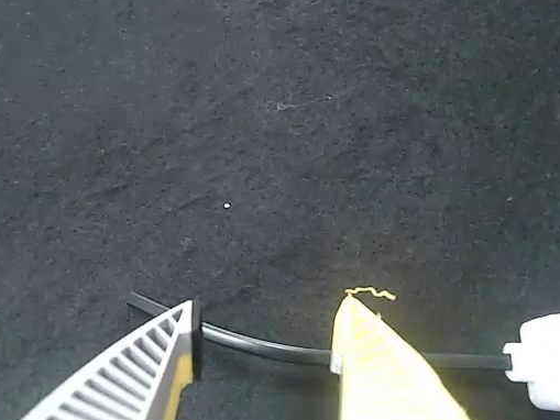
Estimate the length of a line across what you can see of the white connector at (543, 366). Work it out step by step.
Real size: about 2.7 cm
Opposite edges: (543, 317), (543, 408)
Size in pixels = 408 - 317 = 91 px
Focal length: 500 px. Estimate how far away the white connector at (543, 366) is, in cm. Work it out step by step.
Distance = focal length * real size / size in pixels = 500 * 2.7 / 91 = 14.8 cm
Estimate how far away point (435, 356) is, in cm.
16.5
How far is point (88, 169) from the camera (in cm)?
20.8
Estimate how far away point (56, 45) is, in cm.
23.2
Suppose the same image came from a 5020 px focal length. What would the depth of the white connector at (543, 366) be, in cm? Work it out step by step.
Distance = focal length * real size / size in pixels = 5020 * 2.7 / 91 = 148.9 cm
